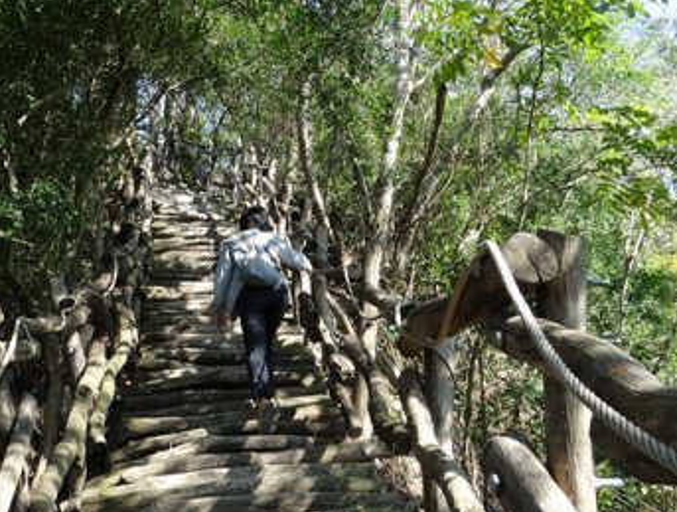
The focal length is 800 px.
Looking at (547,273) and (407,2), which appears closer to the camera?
(547,273)

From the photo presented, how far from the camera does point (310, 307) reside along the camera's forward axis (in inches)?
294

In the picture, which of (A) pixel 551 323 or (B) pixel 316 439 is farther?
(B) pixel 316 439

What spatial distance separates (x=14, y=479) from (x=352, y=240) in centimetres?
1301

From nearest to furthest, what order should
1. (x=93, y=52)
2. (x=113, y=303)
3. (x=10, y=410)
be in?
(x=10, y=410) < (x=113, y=303) < (x=93, y=52)

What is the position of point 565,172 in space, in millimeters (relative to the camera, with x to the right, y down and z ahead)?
(3366, -1263, 12384)

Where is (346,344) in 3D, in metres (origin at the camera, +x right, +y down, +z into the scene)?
(0.05, 0.62, 5.76)

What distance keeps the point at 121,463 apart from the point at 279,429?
1.16m

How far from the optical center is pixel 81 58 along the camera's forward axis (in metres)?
9.20

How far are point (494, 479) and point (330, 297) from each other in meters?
5.41

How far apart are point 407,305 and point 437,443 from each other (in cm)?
64

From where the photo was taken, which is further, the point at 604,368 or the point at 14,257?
the point at 14,257

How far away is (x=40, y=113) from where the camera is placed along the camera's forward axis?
30.7 feet

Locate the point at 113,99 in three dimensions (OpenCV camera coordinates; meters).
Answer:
(-2.91, -2.02, 9.96)

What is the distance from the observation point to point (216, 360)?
7195mm

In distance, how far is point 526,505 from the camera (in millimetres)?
2048

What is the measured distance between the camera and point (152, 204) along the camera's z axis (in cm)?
1520

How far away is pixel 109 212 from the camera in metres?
11.2

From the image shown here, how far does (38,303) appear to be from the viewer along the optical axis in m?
9.08

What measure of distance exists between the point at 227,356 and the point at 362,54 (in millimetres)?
5467

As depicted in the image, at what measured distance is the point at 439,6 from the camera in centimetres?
613

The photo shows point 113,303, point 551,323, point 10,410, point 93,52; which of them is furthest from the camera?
point 93,52

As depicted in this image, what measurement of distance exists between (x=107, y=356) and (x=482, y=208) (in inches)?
325
